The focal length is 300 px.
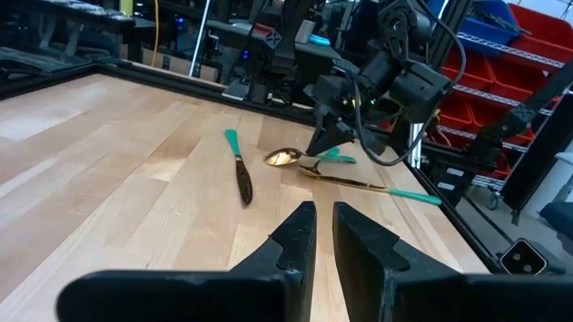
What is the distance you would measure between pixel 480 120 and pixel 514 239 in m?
0.960

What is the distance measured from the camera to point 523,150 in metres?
2.326

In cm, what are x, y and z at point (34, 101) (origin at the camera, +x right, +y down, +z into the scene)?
(-39.4, -9.3, 45.8)

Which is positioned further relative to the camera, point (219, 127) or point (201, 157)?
point (219, 127)

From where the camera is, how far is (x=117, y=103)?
53.0cm

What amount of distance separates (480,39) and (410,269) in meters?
2.548

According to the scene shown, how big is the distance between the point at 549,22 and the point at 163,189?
2913 millimetres

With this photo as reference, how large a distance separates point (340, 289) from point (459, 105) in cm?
243.2

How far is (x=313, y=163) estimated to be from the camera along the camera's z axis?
52.1 cm

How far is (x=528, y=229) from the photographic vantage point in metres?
2.335

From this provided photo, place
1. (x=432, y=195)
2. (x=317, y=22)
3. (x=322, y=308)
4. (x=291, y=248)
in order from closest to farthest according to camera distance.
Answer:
(x=291, y=248), (x=322, y=308), (x=432, y=195), (x=317, y=22)

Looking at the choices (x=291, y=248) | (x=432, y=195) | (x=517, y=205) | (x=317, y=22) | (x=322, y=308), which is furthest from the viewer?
(x=517, y=205)

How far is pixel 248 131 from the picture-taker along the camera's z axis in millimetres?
572

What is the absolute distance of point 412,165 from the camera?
25.01 inches

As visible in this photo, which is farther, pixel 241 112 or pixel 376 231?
pixel 241 112

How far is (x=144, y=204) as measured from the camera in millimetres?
316

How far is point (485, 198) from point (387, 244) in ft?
10.427

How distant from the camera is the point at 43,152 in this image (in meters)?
0.349

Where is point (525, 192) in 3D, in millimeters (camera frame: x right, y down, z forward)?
(1997, 266, 2409)

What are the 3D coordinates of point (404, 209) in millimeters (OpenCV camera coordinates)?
(185, 77, 457)

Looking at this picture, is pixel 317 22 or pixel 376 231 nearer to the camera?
pixel 376 231

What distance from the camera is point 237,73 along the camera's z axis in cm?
86.0

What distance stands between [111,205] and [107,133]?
0.562 feet
